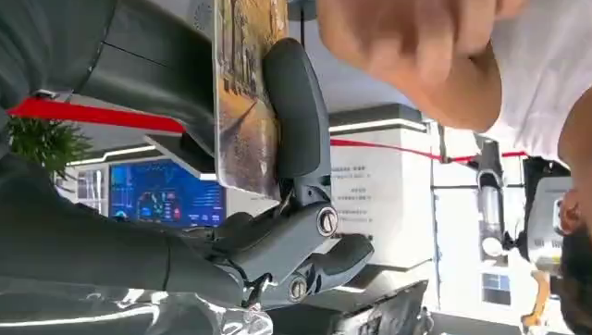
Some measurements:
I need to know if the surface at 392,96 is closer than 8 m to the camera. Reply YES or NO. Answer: YES
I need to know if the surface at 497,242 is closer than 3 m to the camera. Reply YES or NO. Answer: YES
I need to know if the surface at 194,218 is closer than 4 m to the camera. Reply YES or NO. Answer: NO
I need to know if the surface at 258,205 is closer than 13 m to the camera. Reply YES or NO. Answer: YES
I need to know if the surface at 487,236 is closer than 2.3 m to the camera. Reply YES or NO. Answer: YES
